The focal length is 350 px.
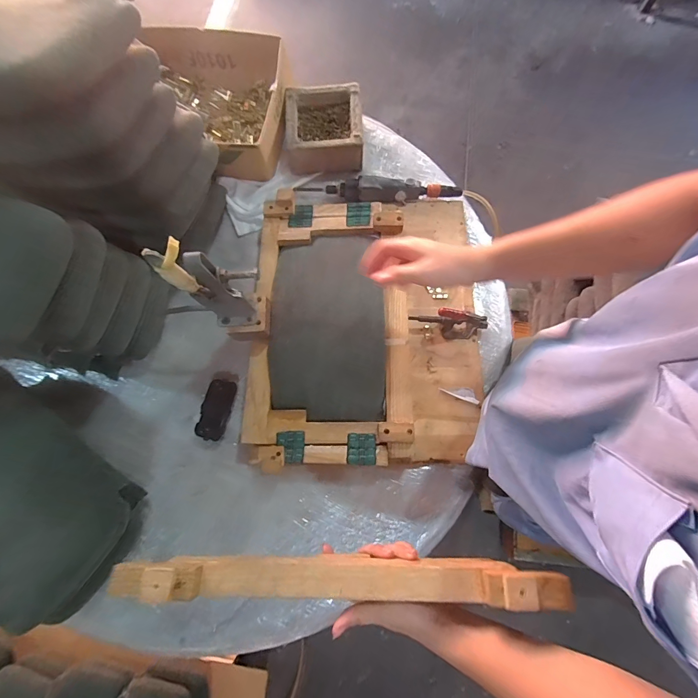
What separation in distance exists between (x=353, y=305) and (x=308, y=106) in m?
0.518

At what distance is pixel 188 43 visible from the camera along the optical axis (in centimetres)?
81.3

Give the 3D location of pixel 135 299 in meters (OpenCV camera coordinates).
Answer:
(-0.381, -0.088, 0.631)

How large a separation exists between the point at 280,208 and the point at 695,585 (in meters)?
0.737

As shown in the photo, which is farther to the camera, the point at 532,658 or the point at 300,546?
the point at 300,546

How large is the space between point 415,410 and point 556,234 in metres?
0.362

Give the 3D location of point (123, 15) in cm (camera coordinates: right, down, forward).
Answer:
(-29.8, -44.1, 46.6)

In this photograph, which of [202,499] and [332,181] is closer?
[202,499]

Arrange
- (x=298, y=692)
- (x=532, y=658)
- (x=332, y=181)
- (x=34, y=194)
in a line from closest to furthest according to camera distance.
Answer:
(x=532, y=658) → (x=34, y=194) → (x=332, y=181) → (x=298, y=692)

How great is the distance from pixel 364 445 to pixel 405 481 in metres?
0.114

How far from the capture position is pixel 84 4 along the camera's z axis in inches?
17.66

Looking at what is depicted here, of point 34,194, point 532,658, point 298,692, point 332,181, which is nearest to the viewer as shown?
point 532,658

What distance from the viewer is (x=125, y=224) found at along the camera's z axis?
0.635 metres

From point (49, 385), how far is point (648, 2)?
2.996m

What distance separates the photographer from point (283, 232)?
2.292ft

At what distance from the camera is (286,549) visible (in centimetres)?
60.3

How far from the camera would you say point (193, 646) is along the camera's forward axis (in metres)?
0.573

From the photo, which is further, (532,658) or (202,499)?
(202,499)

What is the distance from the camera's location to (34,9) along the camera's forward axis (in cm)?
43.7

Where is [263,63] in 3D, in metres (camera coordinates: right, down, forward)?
(-0.201, -0.670, 0.830)

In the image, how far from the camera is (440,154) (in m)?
1.750

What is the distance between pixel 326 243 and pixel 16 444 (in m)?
0.623

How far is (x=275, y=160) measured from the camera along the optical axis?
745 mm
